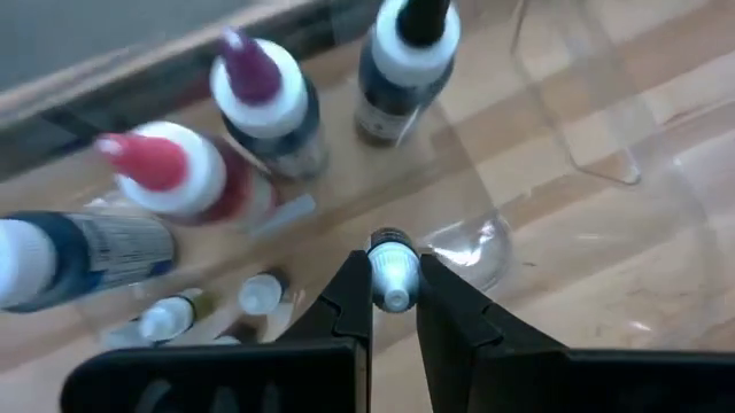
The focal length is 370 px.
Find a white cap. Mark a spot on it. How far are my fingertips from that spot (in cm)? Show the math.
Where the fingertips would meet: at (404, 274), depth ≈ 11.0 cm
White cap: at (26, 246), depth ≈ 11.0 cm
Ahead = object depth - fingertip depth = 11.0 - 11.0 = 0.0 cm
Right of the fingertips ≈ -11.3 cm
Down from the fingertips ≈ -0.8 cm
Straight-line distance = √(ahead² + right² + down²) = √(0.0² + (-11.3)² + (-0.8)²) = 11.3 cm
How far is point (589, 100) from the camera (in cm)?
22.5
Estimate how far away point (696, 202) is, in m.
0.226
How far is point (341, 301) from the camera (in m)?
0.074
